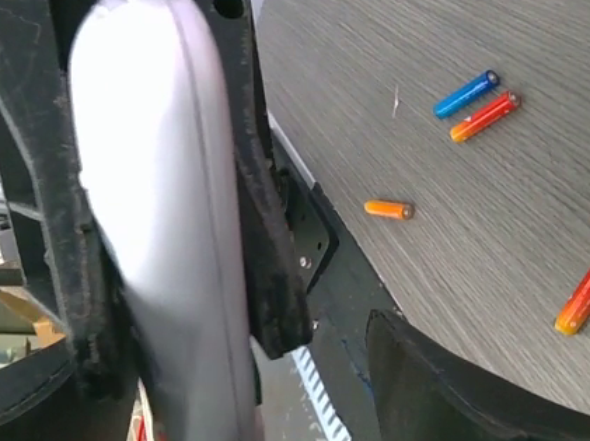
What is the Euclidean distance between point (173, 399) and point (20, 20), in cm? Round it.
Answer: About 8 cm
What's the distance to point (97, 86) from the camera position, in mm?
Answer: About 70 mm
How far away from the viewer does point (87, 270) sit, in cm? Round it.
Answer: About 8 cm
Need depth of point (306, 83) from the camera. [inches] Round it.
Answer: About 20 in
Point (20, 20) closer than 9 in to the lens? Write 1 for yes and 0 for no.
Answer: 1
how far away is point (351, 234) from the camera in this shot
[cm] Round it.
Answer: About 42 cm
